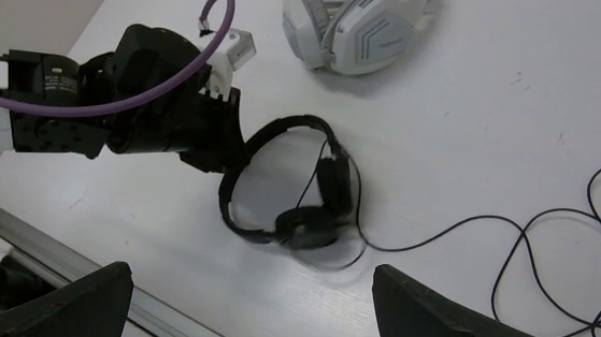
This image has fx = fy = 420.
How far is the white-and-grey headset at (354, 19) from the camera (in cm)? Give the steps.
Physical size ≈ 16.8 cm
Opposite edges: (282, 19), (419, 19)
Size in pixels = 419 - 282 = 137 px
Depth = focal length · physical size / size in pixels = 420 · 16.8 / 137 = 51.5 cm
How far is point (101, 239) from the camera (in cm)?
61.9
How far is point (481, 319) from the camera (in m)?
0.093
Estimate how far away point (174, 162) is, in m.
0.621
